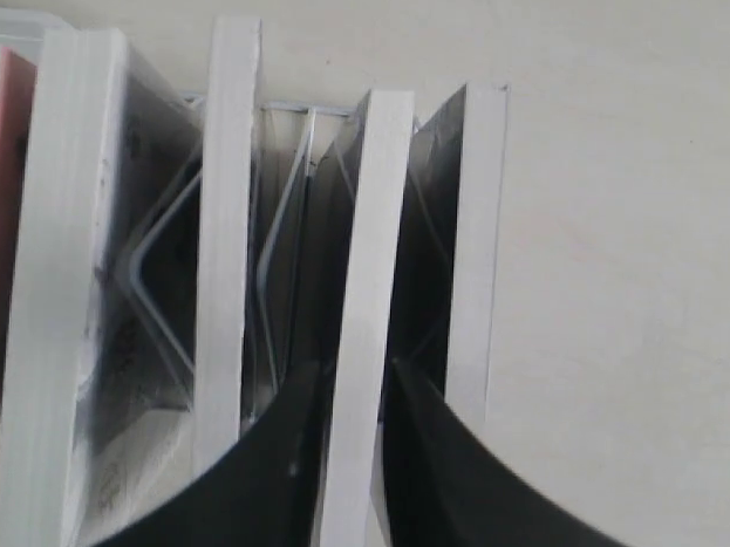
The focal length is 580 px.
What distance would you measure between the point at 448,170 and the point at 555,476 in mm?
276

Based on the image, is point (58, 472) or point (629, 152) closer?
point (58, 472)

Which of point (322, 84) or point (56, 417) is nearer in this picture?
point (56, 417)

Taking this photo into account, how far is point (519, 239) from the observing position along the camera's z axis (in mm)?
361

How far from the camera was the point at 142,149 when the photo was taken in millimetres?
167

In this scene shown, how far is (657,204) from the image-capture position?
1.200 ft

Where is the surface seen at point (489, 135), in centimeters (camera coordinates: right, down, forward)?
(3.1, -3.5, 14.5)

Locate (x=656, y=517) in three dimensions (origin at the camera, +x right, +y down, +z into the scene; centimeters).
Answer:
(18.1, 15.1, 37.1)

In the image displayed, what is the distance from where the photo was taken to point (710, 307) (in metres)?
0.369

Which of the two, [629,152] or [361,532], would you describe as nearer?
[361,532]

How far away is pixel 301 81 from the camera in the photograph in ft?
1.150

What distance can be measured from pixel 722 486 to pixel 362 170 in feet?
1.174

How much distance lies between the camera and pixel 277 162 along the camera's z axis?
34.8 cm

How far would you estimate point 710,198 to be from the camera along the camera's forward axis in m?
0.368

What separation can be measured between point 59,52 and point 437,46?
0.263m

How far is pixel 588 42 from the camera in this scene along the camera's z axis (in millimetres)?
361

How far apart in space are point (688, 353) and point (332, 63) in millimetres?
286

